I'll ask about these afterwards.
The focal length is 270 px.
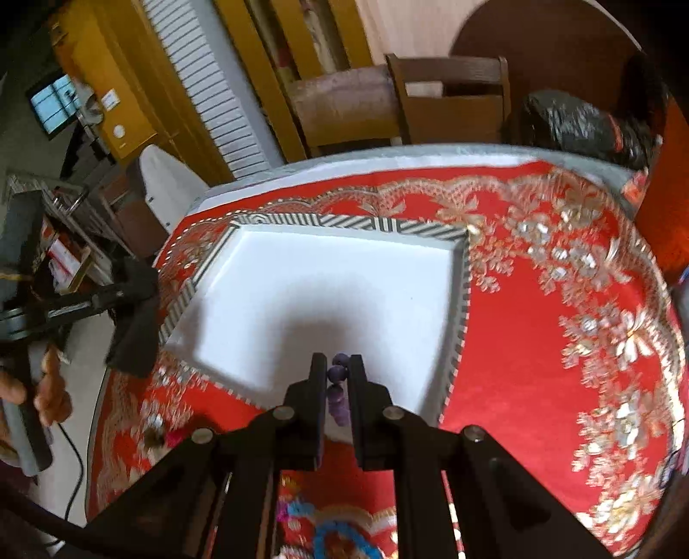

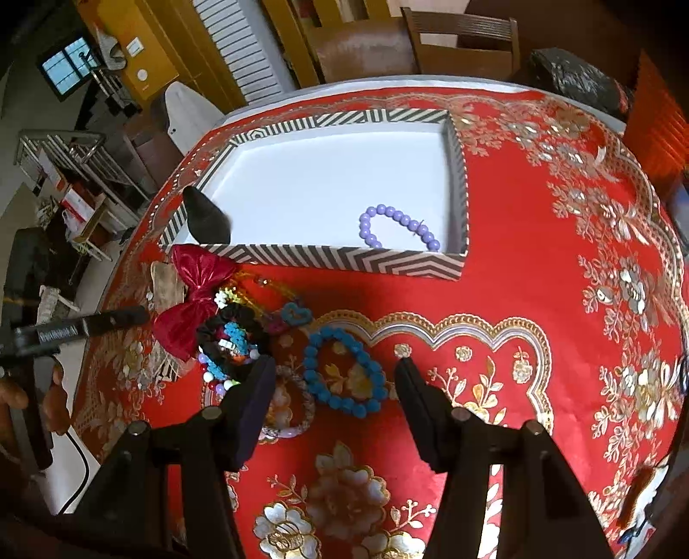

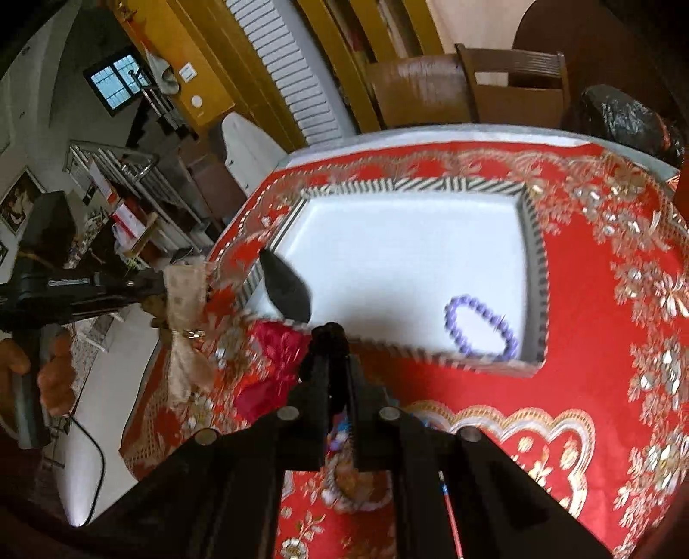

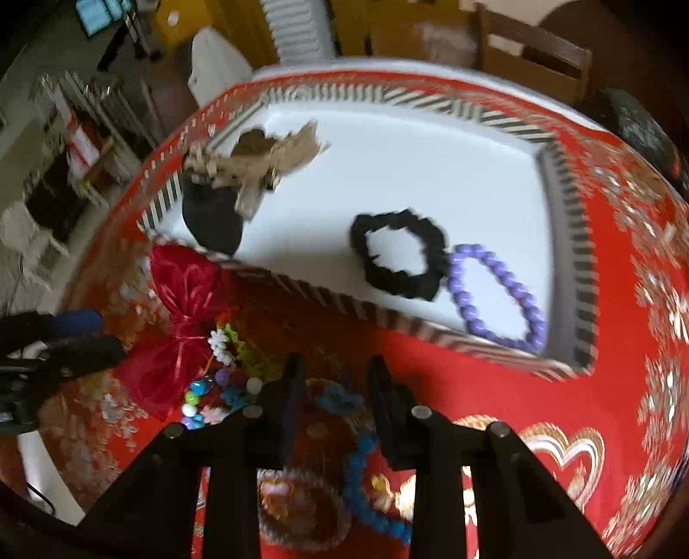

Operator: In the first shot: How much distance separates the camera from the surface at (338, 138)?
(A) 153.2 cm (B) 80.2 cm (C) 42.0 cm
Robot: (B) 80.2 cm
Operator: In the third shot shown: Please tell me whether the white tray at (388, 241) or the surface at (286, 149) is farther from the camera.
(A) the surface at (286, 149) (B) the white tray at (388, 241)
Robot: (A) the surface at (286, 149)
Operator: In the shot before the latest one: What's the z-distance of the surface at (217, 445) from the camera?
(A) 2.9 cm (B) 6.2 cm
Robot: (B) 6.2 cm
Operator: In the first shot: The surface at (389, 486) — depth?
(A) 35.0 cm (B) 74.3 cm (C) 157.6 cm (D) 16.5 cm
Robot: (D) 16.5 cm
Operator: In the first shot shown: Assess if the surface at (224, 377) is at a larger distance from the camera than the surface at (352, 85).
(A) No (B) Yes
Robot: (A) No
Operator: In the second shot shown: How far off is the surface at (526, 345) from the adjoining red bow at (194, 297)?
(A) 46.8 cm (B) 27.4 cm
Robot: (B) 27.4 cm
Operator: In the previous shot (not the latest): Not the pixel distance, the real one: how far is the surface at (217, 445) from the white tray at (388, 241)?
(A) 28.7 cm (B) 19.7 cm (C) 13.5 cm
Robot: (A) 28.7 cm
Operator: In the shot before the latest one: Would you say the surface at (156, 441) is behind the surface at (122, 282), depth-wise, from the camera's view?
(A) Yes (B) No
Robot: (A) Yes
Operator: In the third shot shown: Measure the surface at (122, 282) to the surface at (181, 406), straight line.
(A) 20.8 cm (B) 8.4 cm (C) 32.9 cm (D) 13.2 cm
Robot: (A) 20.8 cm
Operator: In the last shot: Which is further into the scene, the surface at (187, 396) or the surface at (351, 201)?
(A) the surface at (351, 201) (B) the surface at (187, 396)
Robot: (A) the surface at (351, 201)
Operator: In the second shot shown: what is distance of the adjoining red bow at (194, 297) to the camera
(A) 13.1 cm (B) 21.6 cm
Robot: (B) 21.6 cm
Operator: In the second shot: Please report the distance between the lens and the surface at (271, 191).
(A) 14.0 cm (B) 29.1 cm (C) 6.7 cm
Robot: (B) 29.1 cm
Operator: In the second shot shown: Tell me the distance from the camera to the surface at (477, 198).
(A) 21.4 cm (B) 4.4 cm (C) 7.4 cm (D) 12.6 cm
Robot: (A) 21.4 cm
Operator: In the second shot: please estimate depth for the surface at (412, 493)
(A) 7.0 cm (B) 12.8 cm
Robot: (B) 12.8 cm
